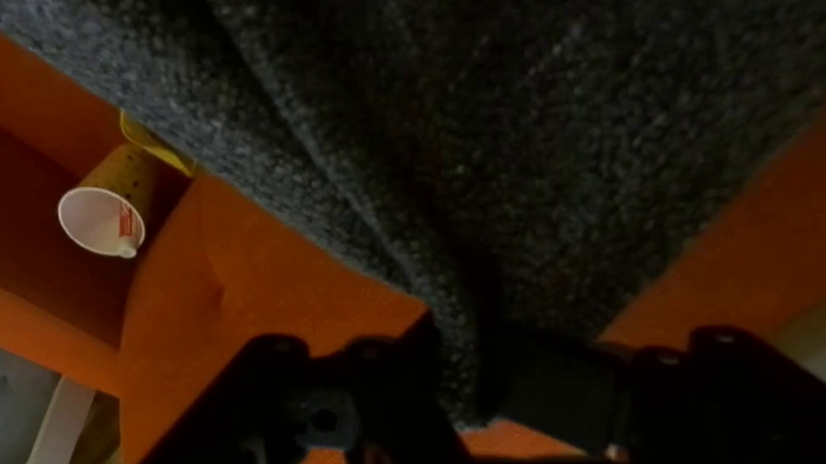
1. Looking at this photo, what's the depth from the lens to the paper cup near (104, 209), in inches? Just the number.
25.2
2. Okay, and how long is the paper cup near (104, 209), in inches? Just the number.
4.7
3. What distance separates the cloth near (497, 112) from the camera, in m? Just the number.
0.126
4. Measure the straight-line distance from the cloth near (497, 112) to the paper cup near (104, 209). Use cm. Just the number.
58.8
